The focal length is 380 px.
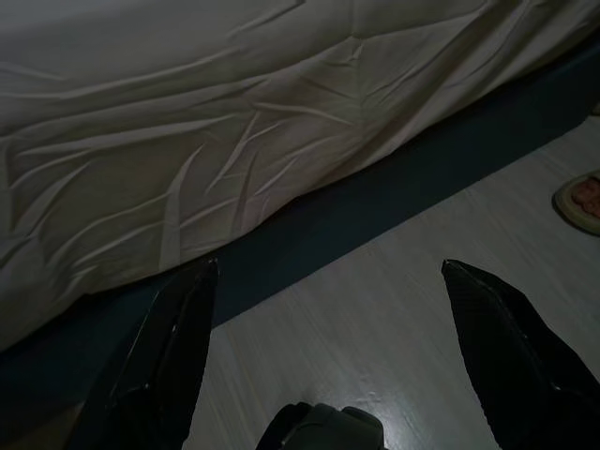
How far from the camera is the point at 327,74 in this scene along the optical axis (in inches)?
11.77

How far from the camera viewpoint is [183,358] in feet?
0.257

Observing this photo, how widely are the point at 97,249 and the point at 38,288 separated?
5.3cm

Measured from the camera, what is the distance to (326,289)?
1.919 feet

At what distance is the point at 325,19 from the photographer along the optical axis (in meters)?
0.273

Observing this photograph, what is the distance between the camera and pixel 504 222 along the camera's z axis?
607 mm

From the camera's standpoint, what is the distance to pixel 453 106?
1.318 ft

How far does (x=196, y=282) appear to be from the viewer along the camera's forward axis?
0.293 ft

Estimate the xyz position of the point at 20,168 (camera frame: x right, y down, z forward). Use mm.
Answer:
(-173, -32, 235)

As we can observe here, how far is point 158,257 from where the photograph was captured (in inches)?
13.72

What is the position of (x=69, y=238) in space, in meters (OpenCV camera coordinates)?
(-0.172, 0.014, 0.284)

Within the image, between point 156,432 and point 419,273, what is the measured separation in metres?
0.556

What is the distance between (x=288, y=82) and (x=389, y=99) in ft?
0.359

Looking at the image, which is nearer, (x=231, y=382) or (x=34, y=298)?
(x=34, y=298)

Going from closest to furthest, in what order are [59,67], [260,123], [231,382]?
[59,67] < [260,123] < [231,382]

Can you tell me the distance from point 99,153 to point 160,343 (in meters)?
0.220

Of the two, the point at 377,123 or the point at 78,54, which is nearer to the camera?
the point at 78,54

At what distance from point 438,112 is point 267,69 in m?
0.208

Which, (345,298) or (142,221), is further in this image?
(345,298)

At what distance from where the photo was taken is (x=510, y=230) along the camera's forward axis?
60.0 centimetres

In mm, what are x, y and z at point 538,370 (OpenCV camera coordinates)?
(43, 27, 69)

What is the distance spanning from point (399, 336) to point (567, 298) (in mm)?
241

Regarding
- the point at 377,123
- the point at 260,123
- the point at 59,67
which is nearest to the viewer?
the point at 59,67
